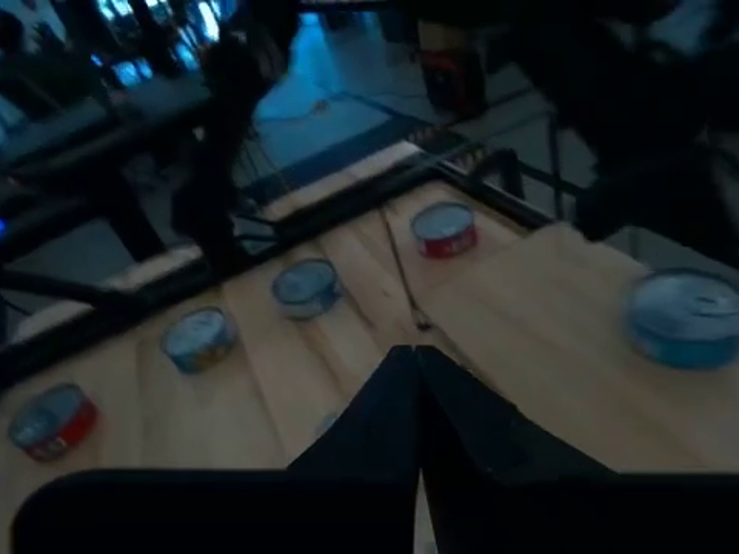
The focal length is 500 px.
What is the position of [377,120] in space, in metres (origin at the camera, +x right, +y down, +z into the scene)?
(0.060, -1.119, 3.603)

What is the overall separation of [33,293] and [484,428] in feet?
2.448

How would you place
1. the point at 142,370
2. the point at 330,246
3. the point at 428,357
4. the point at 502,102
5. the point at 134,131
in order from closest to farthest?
the point at 428,357
the point at 142,370
the point at 330,246
the point at 134,131
the point at 502,102

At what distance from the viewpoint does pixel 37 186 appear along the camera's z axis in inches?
45.01

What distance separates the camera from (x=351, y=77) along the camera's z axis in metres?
4.267

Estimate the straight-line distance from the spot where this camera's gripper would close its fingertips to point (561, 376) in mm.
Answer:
340

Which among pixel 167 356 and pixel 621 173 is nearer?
pixel 621 173

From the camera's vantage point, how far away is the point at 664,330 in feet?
1.269

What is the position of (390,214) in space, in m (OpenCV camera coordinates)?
(0.032, -0.097, 0.786)

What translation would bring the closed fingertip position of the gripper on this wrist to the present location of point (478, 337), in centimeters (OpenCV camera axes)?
(9.2, 3.8, 36.1)

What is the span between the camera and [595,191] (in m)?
0.291

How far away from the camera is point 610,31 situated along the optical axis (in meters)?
0.301

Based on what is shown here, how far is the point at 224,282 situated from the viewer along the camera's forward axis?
0.760 m

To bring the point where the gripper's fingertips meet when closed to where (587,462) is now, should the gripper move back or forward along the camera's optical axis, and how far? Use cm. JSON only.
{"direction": "back", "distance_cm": 5.0}

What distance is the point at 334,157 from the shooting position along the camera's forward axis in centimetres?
327.7

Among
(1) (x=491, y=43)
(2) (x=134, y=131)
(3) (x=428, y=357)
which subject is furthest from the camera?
(2) (x=134, y=131)

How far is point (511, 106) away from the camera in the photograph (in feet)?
10.601

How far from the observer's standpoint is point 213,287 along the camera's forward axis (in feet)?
2.480

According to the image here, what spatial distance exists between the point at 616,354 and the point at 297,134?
3685mm

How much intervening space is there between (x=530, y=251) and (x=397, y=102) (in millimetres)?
3405

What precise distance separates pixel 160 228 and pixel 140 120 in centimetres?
25.6

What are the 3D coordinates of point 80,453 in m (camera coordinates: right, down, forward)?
(-0.323, 0.197, 0.551)

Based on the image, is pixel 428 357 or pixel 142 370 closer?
pixel 428 357

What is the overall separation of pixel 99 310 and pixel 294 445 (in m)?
0.455

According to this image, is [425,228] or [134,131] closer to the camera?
[425,228]

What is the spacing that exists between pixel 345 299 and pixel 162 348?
235 millimetres

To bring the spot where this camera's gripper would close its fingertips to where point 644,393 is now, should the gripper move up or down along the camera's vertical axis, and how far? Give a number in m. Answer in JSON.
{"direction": "down", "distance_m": 0.068}
